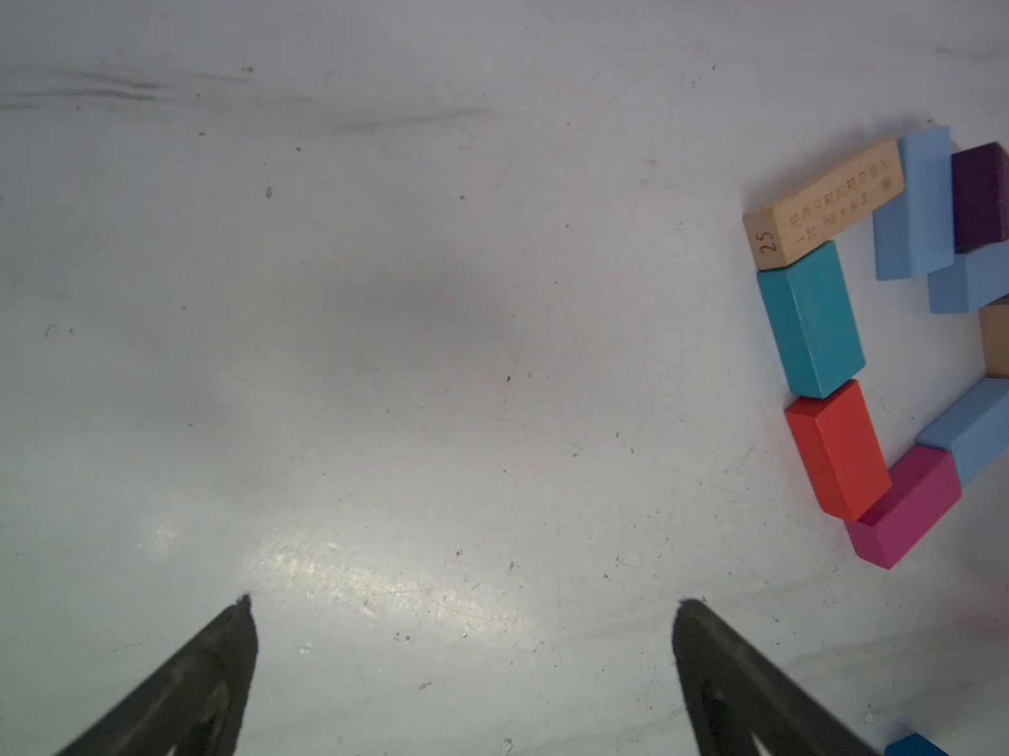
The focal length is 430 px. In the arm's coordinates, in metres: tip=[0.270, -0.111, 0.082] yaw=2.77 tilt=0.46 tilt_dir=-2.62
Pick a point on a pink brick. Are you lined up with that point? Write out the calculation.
Pink brick: at (926, 489)
Where the gripper would land: (391, 500)
Offset right in the picture: about 0.269 m
Offset up in the picture: about -0.019 m (measured parallel to the ground, though from here the point appears above the landing spot)
Picture right, in the arm's axes = (cos(yaw), sin(yaw)) = (cos(2.77), sin(2.77)) = (-0.932, 0.363)
Picture up, in the arm's axes = (-sin(yaw), cos(yaw)) = (-0.363, -0.932)
Move = offset right * picture right + offset up * picture up = 0.269 * (-0.932, 0.363) + (-0.019) * (-0.363, -0.932) = (-0.244, 0.115) m
Goal = tip + move = (0.270, -0.111) + (-0.244, 0.115) = (0.026, 0.004) m
Length of the move = sqrt((-0.244)^2 + 0.115^2) = 0.270 m
Lined up (within 0.02 m)? 0.270 >= 0.02, so no
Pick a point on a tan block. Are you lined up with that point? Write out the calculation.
Tan block: at (859, 184)
Where the gripper would land: (391, 500)
Offset right in the picture: about 0.201 m
Offset up in the picture: about 0.116 m
Picture right, in the arm's axes = (cos(yaw), sin(yaw)) = (cos(2.77), sin(2.77)) = (-0.932, 0.363)
Picture up, in the arm's axes = (-sin(yaw), cos(yaw)) = (-0.363, -0.932)
Move = offset right * picture right + offset up * picture up = 0.201 * (-0.932, 0.363) + 0.116 * (-0.363, -0.932) = (-0.229, -0.035) m
Goal = tip + move = (0.270, -0.111) + (-0.229, -0.035) = (0.041, -0.146) m
Length of the move = sqrt((-0.229)^2 + (-0.035)^2) = 0.232 m
Lined up (within 0.02 m)? 0.232 >= 0.02, so no
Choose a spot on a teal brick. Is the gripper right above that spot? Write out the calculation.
Teal brick: at (804, 292)
Where the gripper would land: (391, 500)
Offset right in the picture: about 0.176 m
Offset up in the picture: about 0.073 m
Picture right, in the arm's axes = (cos(yaw), sin(yaw)) = (cos(2.77), sin(2.77)) = (-0.932, 0.363)
Picture up, in the arm's axes = (-sin(yaw), cos(yaw)) = (-0.363, -0.932)
Move = offset right * picture right + offset up * picture up = 0.176 * (-0.932, 0.363) + 0.073 * (-0.363, -0.932) = (-0.191, -0.004) m
Goal = tip + move = (0.270, -0.111) + (-0.191, -0.004) = (0.079, -0.115) m
Length of the move = sqrt((-0.191)^2 + (-0.004)^2) = 0.191 m
Lined up (within 0.02 m)? 0.191 >= 0.02, so no
